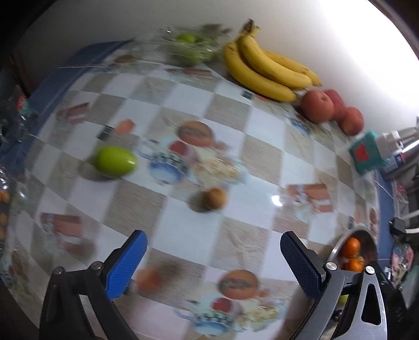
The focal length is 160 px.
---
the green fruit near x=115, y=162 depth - 0.150 metres.
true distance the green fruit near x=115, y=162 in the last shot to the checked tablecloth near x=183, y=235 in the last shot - 0.111 metres.
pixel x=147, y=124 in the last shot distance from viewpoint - 0.204 metres.
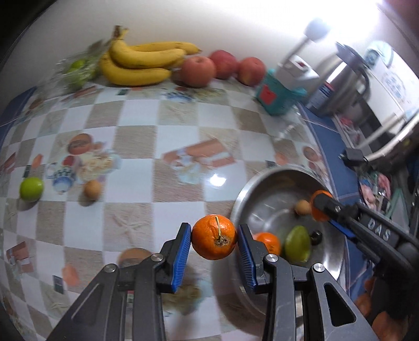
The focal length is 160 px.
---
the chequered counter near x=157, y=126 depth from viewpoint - 0.230 metres.
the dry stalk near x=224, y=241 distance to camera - 0.110 metres.
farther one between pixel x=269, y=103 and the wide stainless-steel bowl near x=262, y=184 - Pixel x=269, y=103.
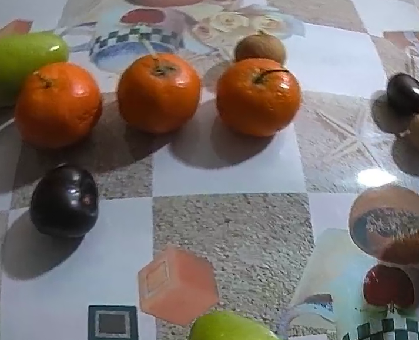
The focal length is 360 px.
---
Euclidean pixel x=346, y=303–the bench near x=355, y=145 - 0.081 metres.
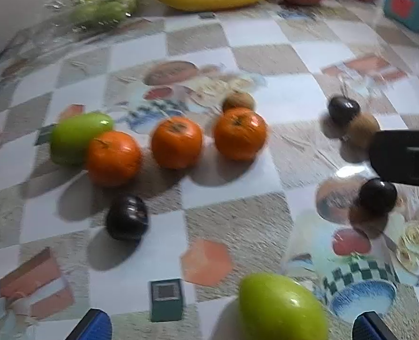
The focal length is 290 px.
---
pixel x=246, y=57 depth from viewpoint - 0.283 metres.
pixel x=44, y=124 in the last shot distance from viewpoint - 0.262 metres.
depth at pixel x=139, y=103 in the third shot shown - 0.146 metres.
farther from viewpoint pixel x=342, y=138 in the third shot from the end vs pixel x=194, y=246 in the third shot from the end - Pixel x=342, y=138 in the third shot from the end.
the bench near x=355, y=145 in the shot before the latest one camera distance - 0.172 metres.
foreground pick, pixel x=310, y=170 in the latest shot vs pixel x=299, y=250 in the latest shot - Pixel x=299, y=250 in the latest shot.
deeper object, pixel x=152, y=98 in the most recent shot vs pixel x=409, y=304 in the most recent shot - Pixel x=152, y=98 in the most recent shot.
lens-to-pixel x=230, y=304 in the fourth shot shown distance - 0.147 metres.
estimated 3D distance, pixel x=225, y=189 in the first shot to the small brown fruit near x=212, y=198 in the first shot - 0.032 metres.
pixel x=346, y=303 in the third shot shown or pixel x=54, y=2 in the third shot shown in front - Pixel x=346, y=303 in the third shot shown.
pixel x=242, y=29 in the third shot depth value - 0.208 metres.
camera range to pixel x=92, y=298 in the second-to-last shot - 0.128 metres.
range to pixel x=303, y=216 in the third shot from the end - 0.241 metres.
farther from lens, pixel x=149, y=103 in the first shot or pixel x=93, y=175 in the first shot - Pixel x=149, y=103 in the first shot.
